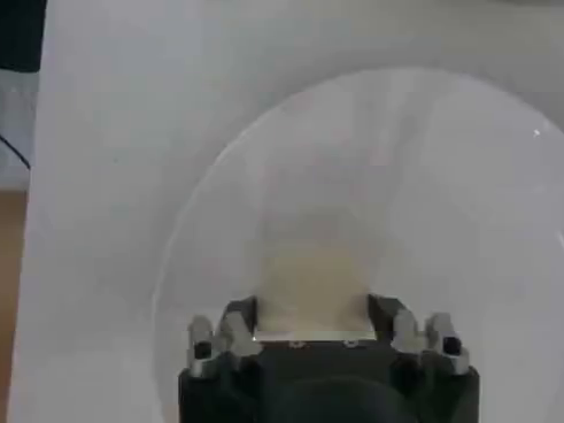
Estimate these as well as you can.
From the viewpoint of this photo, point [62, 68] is 223 mm away.
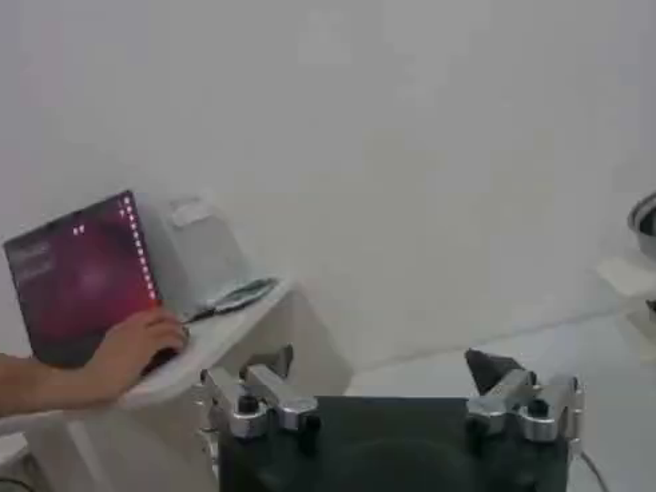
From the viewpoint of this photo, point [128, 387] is 545 mm away.
